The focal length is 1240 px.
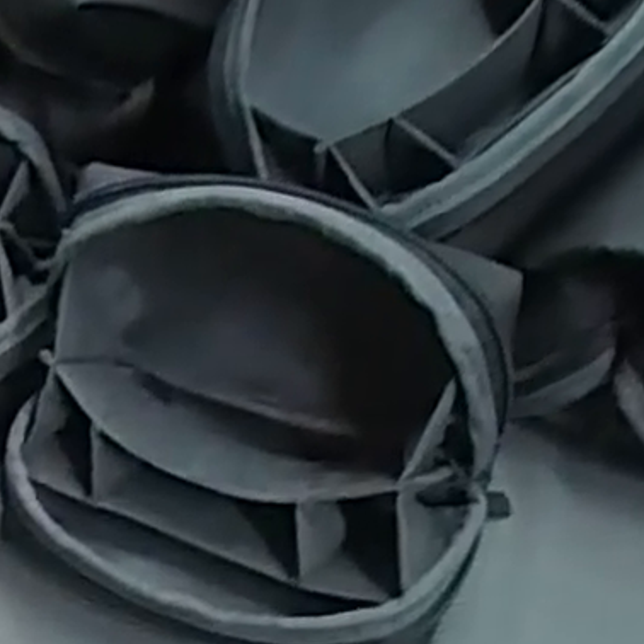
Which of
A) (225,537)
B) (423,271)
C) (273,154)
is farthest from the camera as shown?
(273,154)

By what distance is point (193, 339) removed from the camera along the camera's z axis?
1.544 feet

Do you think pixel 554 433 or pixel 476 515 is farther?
pixel 554 433

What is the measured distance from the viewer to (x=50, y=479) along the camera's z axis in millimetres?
440

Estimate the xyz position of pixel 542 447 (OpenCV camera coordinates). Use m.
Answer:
(0.086, 0.049, 0.488)

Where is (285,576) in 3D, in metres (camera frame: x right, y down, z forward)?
(-0.012, 0.085, 0.409)

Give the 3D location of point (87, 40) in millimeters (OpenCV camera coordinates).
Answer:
(-90, -108, 480)

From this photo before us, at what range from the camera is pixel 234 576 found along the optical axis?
41.3 cm

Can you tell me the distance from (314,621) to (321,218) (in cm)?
12.4

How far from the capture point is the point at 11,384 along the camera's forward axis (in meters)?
0.473

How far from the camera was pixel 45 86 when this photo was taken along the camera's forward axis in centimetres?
51.6

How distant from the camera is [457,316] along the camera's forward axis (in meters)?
0.376

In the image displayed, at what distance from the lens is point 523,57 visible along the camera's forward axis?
49.0 cm

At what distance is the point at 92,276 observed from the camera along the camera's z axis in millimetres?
466

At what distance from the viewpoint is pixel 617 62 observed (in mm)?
449

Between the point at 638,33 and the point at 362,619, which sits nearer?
the point at 362,619

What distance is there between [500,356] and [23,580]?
0.621ft

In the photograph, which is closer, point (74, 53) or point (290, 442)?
point (290, 442)

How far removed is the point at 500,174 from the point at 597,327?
6.7 centimetres

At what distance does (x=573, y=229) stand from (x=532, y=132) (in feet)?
0.118

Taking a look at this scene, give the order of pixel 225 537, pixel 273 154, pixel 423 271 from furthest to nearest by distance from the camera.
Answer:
pixel 273 154 → pixel 225 537 → pixel 423 271

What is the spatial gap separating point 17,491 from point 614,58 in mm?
257

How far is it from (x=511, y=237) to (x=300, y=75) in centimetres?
11.8
